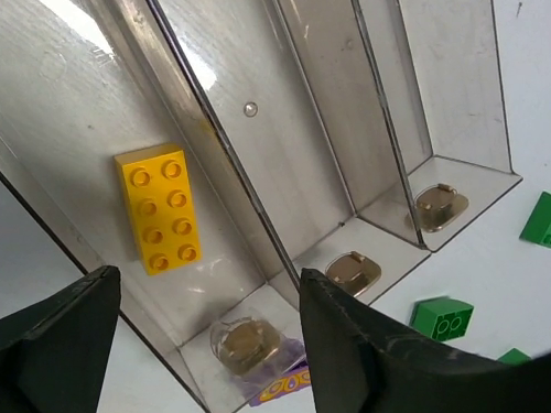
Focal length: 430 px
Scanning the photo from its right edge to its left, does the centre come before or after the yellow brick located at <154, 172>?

Before.

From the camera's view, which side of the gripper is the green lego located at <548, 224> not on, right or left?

Left.

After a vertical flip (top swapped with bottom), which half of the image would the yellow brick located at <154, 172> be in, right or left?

Left.

